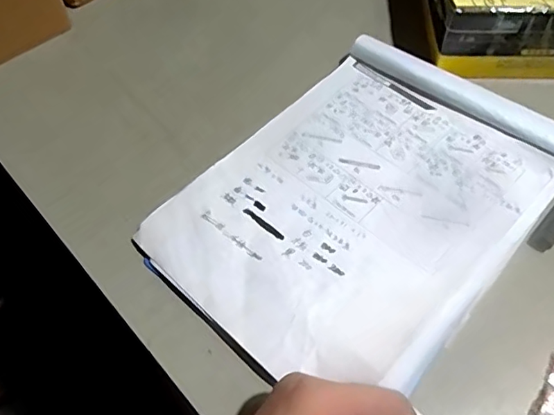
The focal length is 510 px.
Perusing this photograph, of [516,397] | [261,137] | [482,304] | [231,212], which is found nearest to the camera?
[516,397]

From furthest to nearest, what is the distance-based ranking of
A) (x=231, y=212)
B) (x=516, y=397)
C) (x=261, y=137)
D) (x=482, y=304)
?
(x=261, y=137)
(x=231, y=212)
(x=482, y=304)
(x=516, y=397)

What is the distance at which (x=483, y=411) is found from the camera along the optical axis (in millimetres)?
332

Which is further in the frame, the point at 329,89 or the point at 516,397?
the point at 329,89

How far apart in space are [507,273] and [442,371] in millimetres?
94

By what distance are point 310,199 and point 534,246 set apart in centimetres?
17.1

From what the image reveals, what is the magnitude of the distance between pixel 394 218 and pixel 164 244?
18.2 cm

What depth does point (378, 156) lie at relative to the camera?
17.11 inches

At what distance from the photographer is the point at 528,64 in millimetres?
475

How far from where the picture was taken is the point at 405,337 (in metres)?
0.352

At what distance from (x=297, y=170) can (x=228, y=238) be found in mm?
87

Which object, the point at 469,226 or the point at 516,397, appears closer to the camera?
the point at 516,397

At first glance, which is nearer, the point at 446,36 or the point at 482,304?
the point at 482,304

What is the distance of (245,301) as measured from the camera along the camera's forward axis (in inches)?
14.26

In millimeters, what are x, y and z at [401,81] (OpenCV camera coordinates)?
(116, -118, 480)

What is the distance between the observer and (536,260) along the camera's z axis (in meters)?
0.390

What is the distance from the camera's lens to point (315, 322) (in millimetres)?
353

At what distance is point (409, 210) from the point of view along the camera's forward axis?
40.9 centimetres

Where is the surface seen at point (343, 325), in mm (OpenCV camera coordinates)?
(46, 81, 354)

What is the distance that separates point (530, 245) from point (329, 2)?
33.8 centimetres

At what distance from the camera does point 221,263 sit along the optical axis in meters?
0.383

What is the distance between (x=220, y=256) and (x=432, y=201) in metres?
0.175

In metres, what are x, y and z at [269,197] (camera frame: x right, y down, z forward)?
(-0.007, -0.008, 0.419)
